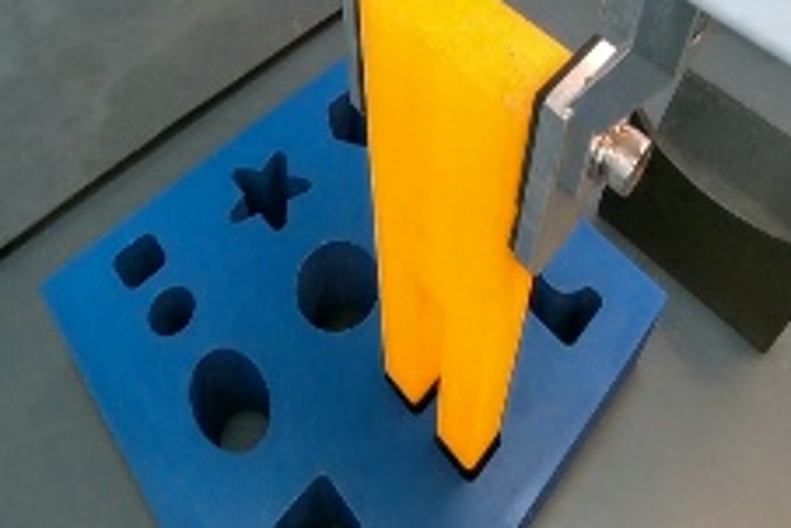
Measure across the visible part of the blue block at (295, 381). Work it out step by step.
Actual size ≈ 23.6 cm
Endpoints: (91, 248), (519, 527)
Size in pixels = √((519 − 91)² + (527 − 248)²) = 511 px
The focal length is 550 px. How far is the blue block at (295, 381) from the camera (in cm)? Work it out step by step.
Depth = focal length × actual size ÷ size in pixels = 550 × 23.6 ÷ 511 = 25.4 cm
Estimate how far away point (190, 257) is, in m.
0.282
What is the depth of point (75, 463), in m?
0.282
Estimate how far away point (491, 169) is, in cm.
12.7
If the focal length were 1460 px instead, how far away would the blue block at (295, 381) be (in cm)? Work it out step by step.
Depth = focal length × actual size ÷ size in pixels = 1460 × 23.6 ÷ 511 = 67.4 cm
